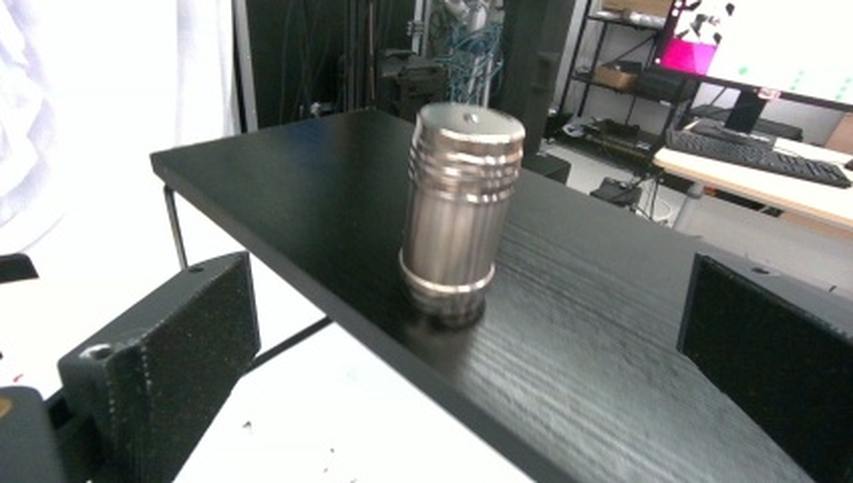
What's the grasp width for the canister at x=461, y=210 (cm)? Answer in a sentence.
The canister at x=461, y=210 has a width of 3.7 cm.
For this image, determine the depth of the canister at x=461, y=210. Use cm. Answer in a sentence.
Along the camera's viewing axis, the canister at x=461, y=210 is 15.8 cm out.
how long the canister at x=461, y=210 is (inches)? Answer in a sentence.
The overall length of the canister at x=461, y=210 works out to 3.5 in.
